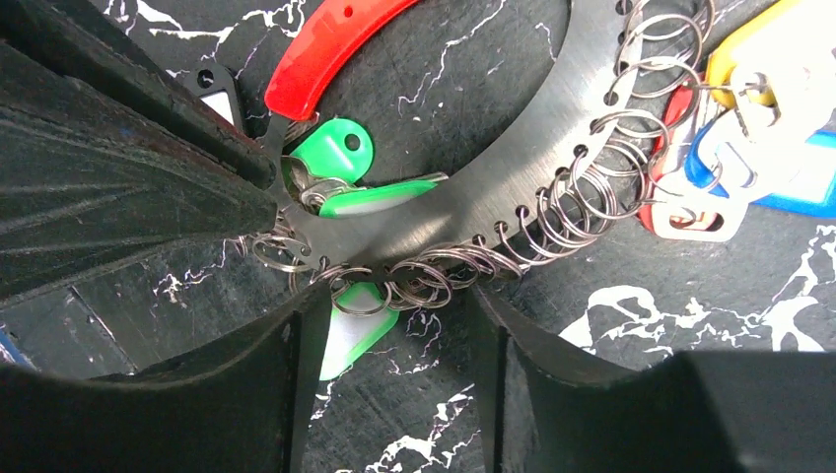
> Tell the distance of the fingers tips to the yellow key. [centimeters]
I'd put it at 13.1 centimetres.
